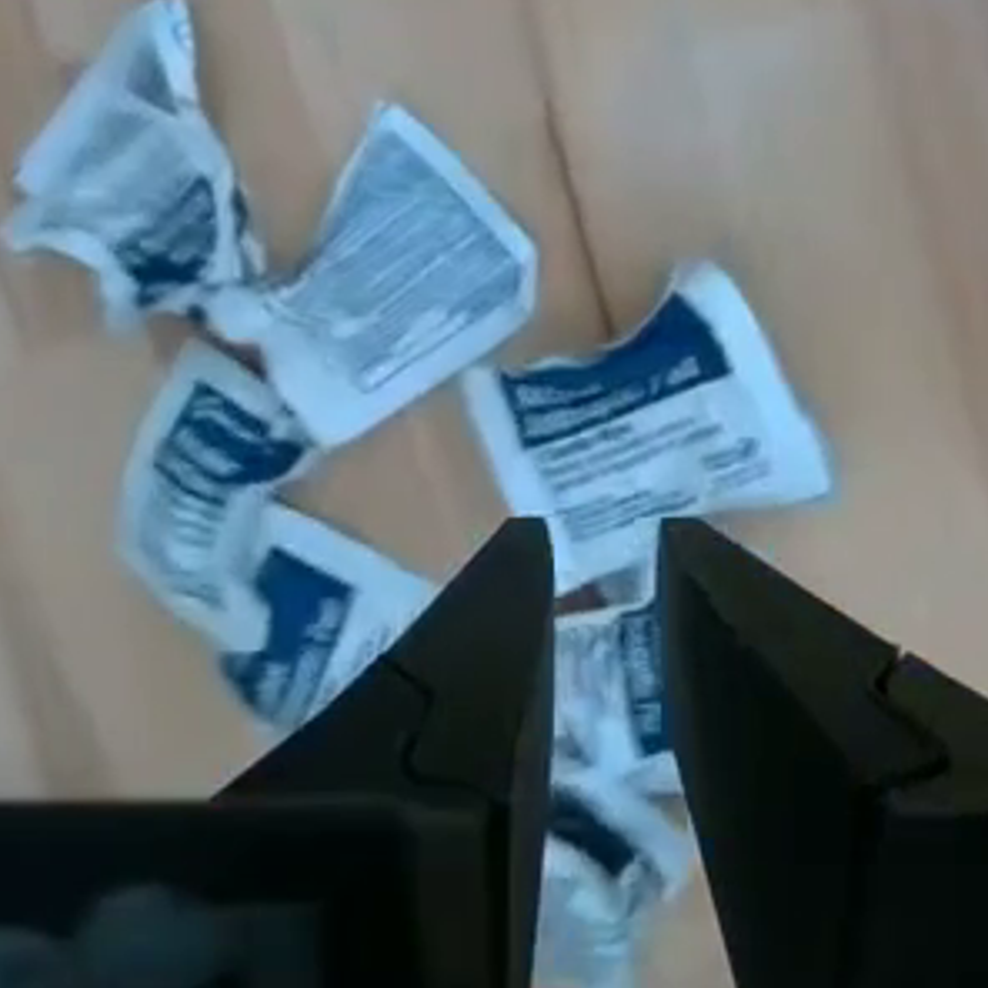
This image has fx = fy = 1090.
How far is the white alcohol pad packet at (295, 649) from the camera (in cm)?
21.1
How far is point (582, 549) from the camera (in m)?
0.183
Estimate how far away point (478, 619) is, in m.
0.081
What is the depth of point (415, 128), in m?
0.182
